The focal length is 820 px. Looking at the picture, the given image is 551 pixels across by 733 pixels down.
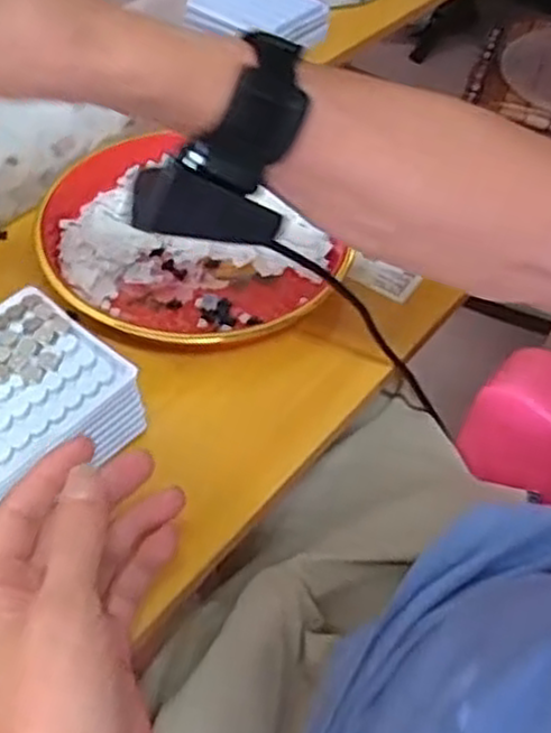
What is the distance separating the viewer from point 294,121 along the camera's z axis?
34.8 centimetres

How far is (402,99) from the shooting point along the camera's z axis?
1.195ft

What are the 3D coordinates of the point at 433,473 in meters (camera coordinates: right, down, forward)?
(0.099, 0.065, 0.544)

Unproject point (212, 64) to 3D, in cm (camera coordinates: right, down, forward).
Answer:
(-2.6, -12.6, 32.9)

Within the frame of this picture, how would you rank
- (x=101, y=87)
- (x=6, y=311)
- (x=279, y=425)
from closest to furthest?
(x=101, y=87) → (x=6, y=311) → (x=279, y=425)

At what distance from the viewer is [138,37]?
0.32 meters

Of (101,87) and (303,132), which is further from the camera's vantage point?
(303,132)

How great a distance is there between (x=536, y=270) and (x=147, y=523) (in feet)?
0.72

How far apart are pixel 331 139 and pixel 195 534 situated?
0.23 m

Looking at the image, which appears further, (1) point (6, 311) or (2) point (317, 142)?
(1) point (6, 311)

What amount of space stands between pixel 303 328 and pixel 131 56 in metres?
0.27

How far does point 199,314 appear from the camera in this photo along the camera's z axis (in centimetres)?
54.7

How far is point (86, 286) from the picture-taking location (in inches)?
21.30

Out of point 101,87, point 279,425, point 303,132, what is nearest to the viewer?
point 101,87

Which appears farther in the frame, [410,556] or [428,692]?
[410,556]

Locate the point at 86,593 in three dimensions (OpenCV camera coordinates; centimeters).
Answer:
(-7.3, 8.5, 32.7)

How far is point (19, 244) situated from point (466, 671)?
38.8cm

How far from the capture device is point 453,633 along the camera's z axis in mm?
403

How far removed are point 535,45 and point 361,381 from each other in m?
0.75

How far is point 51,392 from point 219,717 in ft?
0.58

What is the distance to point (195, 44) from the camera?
0.33 meters

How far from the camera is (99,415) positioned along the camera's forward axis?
44.3cm

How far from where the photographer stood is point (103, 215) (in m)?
0.58
